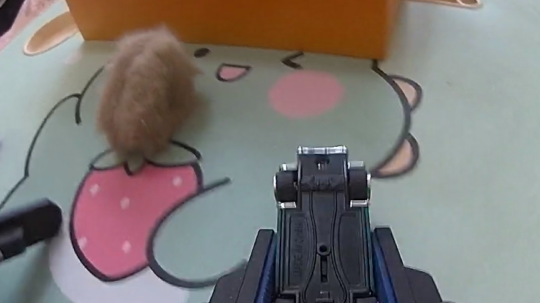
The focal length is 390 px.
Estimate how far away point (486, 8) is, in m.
0.24
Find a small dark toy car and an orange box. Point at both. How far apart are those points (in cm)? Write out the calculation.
Small dark toy car: at (322, 193), depth ~ 11.5 cm
Orange box: at (231, 0), depth ~ 19.8 cm
Offset in the image plane ~ 10.7 cm
Depth offset = 19.8 - 11.5 = 8.3 cm
Distance = sqrt(offset in the image plane**2 + depth offset**2) = sqrt(10.7**2 + 8.3**2) = 13.5 cm
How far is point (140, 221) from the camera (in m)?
0.14
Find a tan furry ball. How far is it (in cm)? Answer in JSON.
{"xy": [149, 93], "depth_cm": 14.9}
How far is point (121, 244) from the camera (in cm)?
13.7
